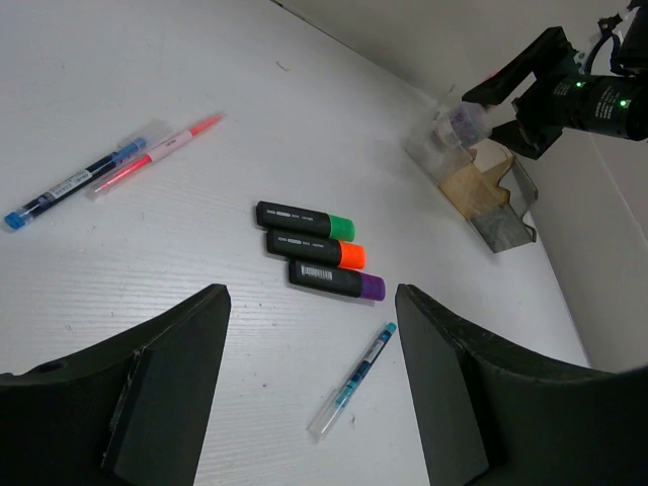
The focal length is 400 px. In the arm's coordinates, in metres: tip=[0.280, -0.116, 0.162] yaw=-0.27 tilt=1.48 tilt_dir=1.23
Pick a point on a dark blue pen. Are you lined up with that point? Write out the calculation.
Dark blue pen: at (71, 184)
Where the gripper would land if it went straight down: (173, 378)
Error right in the image ≈ -0.093 m
Error up in the image ≈ 0.108 m
Image right, in the arm's axes = (cos(yaw), sin(yaw)) = (cos(-0.27), sin(-0.27)) = (0.964, -0.267)
Image up, in the arm's axes = (-sin(yaw), cos(yaw)) = (0.267, 0.964)
Move = error right · image right + error up · image up = -0.093 · (0.964, -0.267) + 0.108 · (0.267, 0.964) = (-0.061, 0.129) m
Goal = tip + move = (0.280, -0.116) + (-0.061, 0.129) = (0.219, 0.013) m
Distance to move = √((-0.061)² + 0.129²) = 0.143 m
Lined up (within 0.02 m)? 0.143 ≥ 0.02, so no
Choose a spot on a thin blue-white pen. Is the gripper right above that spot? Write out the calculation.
Thin blue-white pen: at (353, 380)
Where the gripper would land if it went straight down: (173, 378)
Error right in the image ≈ 0.151 m
Error up in the image ≈ 0.020 m
Image right, in the arm's axes = (cos(yaw), sin(yaw)) = (cos(-0.27), sin(-0.27)) = (0.964, -0.267)
Image up, in the arm's axes = (-sin(yaw), cos(yaw)) = (0.267, 0.964)
Move = error right · image right + error up · image up = 0.151 · (0.964, -0.267) + 0.020 · (0.267, 0.964) = (0.151, -0.021) m
Goal = tip + move = (0.280, -0.116) + (0.151, -0.021) = (0.431, -0.137) m
Distance to move = √(0.151² + (-0.021)²) = 0.152 m
Lined up (within 0.02 m)? 0.152 ≥ 0.02, so no
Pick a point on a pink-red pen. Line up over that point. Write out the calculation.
Pink-red pen: at (157, 154)
Where the gripper would land if it went straight down: (173, 378)
Error right in the image ≈ -0.049 m
Error up in the image ≈ 0.163 m
Image right, in the arm's axes = (cos(yaw), sin(yaw)) = (cos(-0.27), sin(-0.27)) = (0.964, -0.267)
Image up, in the arm's axes = (-sin(yaw), cos(yaw)) = (0.267, 0.964)
Move = error right · image right + error up · image up = -0.049 · (0.964, -0.267) + 0.163 · (0.267, 0.964) = (-0.004, 0.170) m
Goal = tip + move = (0.280, -0.116) + (-0.004, 0.170) = (0.276, 0.054) m
Distance to move = √((-0.004)² + 0.170²) = 0.170 m
Lined up already (within 0.02 m)? 0.170 ≥ 0.02, so no
